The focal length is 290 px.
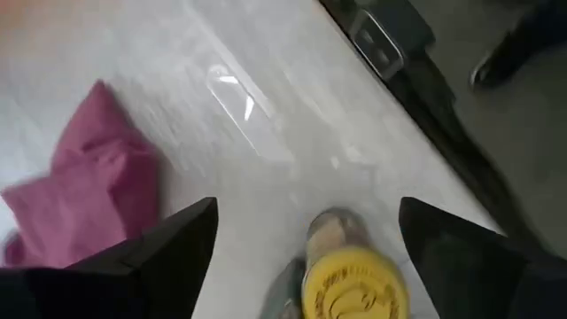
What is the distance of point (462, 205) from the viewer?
0.750ft

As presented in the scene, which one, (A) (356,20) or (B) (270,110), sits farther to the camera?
(B) (270,110)

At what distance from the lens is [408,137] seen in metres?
0.231

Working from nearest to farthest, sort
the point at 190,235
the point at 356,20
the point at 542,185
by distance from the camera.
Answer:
the point at 190,235, the point at 356,20, the point at 542,185

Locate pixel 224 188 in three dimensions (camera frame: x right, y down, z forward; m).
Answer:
(-0.052, 0.023, 0.245)

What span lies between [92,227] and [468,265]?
9.24 inches

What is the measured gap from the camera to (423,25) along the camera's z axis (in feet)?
0.589

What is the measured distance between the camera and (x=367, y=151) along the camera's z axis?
234 mm

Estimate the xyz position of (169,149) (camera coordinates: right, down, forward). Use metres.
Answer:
(-0.101, -0.011, 0.249)

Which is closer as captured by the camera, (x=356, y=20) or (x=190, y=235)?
(x=190, y=235)

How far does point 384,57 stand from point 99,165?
22.3cm

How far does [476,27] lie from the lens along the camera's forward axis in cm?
22.5

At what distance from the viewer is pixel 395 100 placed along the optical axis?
0.232 metres

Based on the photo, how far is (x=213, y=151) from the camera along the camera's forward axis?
0.245 metres

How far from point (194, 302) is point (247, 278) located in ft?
0.555

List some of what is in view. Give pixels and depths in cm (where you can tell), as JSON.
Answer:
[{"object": "yellow-lidded jar", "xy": [355, 283], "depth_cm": 13.0}, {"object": "green jar", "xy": [285, 297]}]

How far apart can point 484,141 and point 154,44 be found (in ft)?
0.938

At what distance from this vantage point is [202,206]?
0.312 feet
